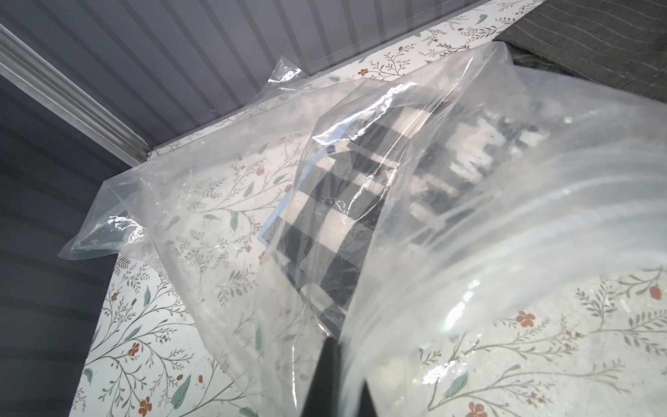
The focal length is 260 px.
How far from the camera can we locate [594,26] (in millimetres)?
330

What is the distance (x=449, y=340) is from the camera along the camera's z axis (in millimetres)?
250

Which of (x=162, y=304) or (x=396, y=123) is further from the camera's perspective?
(x=162, y=304)

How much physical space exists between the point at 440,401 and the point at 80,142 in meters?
0.70

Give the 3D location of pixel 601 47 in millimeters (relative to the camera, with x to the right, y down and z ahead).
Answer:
(327, -184, 310)

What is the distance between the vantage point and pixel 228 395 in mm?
297

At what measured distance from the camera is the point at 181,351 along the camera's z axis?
341mm

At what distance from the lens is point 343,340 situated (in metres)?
0.22

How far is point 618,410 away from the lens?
0.20 m

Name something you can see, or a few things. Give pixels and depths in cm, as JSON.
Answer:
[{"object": "shirt", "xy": [327, 226], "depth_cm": 30.0}]

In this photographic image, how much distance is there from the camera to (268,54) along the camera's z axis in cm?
50.4

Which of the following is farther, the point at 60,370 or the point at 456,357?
the point at 60,370

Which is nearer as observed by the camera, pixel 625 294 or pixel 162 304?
pixel 625 294

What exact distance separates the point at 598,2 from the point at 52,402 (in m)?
0.92

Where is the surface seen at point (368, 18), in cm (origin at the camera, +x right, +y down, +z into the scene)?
(6.6, -33.3, 48.2)

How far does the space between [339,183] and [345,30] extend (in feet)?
1.10

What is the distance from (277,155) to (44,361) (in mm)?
428

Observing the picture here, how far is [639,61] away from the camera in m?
0.29
